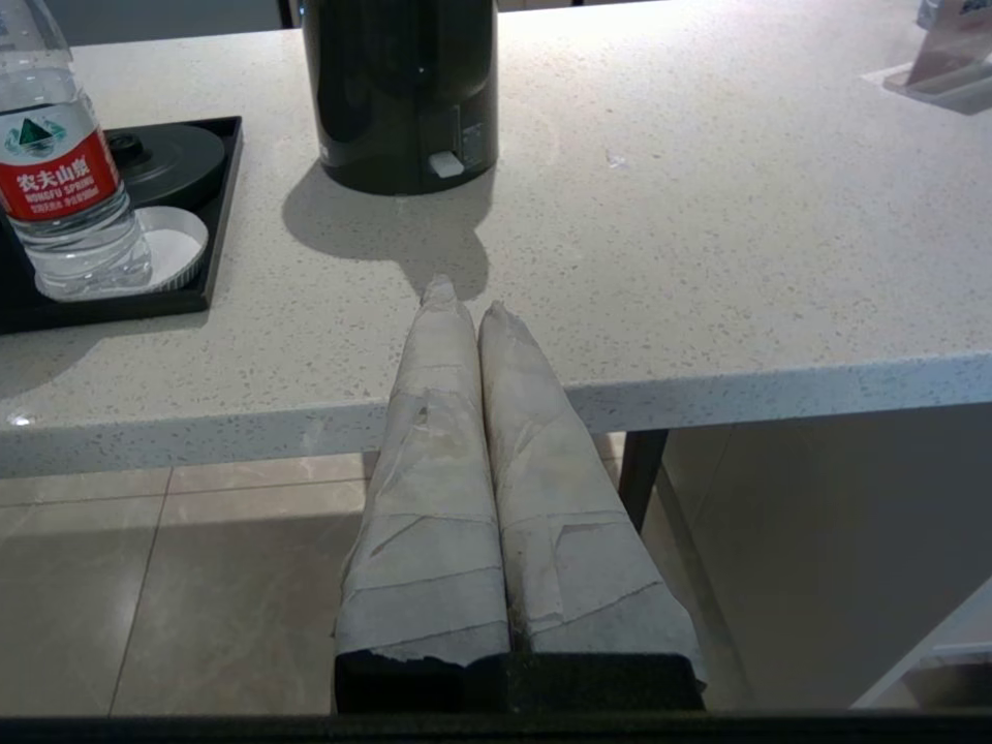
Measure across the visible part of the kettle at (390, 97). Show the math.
Actual size ≈ 11.4 cm
Edge pixels: (313, 98), (497, 96)
Size in the image = sqrt((497 - 313)^2 + (98 - 96)^2) = 184 px
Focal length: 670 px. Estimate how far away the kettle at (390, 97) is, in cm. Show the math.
Distance from the camera = focal length * actual size / size in the image = 670 * 11.4 / 184 = 41.5 cm
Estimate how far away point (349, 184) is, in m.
0.432
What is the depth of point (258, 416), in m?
0.295
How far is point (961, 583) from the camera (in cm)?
55.6
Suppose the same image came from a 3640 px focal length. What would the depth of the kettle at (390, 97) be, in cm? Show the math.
Distance from the camera = focal length * actual size / size in the image = 3640 * 11.4 / 184 = 225.5 cm
